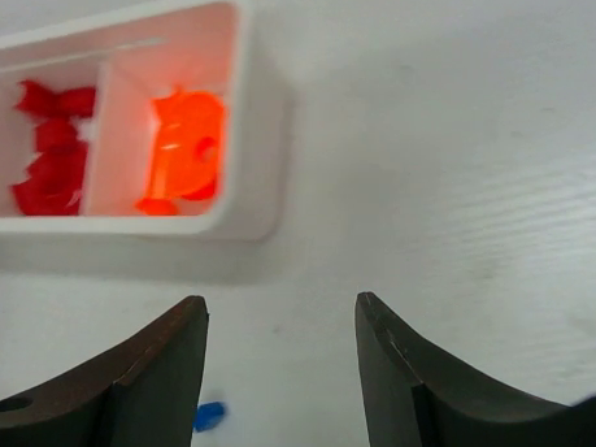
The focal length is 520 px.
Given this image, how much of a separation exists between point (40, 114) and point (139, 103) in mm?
66

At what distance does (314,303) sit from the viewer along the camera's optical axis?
0.228 m

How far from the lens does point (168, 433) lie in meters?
0.103

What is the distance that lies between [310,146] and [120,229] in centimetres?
9.5

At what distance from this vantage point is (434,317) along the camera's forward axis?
0.206m

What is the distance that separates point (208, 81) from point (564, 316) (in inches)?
7.62

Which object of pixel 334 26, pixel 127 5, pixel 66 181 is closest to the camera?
pixel 334 26

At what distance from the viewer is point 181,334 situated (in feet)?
0.377

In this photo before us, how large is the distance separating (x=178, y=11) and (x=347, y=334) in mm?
151

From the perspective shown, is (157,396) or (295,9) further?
(295,9)

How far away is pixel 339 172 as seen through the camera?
0.235 m

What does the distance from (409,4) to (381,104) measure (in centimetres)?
4.9

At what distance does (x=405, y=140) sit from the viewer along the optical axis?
226mm

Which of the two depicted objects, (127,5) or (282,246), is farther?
(127,5)

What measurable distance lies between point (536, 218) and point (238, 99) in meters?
0.123

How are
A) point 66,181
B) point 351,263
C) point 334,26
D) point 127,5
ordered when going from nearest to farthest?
1. point 351,263
2. point 334,26
3. point 66,181
4. point 127,5

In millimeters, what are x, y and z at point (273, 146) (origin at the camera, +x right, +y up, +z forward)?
(-11, 34, 229)

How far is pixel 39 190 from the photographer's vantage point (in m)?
0.281

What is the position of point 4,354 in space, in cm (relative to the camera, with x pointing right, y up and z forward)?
(-17.3, -7.7, 29.8)

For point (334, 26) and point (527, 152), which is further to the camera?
point (334, 26)

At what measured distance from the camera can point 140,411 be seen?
86 millimetres

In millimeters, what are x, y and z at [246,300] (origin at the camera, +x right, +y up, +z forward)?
(-24, -36, 241)

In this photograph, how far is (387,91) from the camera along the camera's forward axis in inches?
9.21
